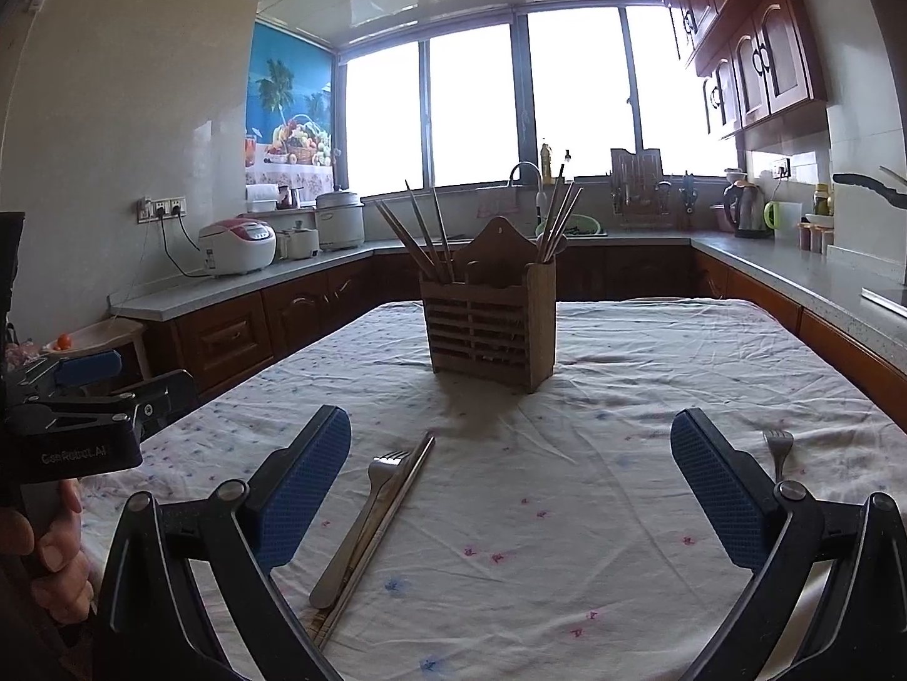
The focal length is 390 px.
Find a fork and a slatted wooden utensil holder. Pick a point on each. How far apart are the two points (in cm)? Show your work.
Fork: at (383, 467), depth ≈ 26.3 cm
Slatted wooden utensil holder: at (494, 334), depth ≈ 41.9 cm
Gap in the image plane ≈ 11.9 cm
Depth gap = 41.9 − 26.3 = 15.6 cm
Total distance = √(gap in the image plane² + depth gap²) = √(11.9² + 15.6²) = 19.6 cm
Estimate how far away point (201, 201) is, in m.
1.27
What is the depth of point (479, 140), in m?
2.29
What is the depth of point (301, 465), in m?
0.08
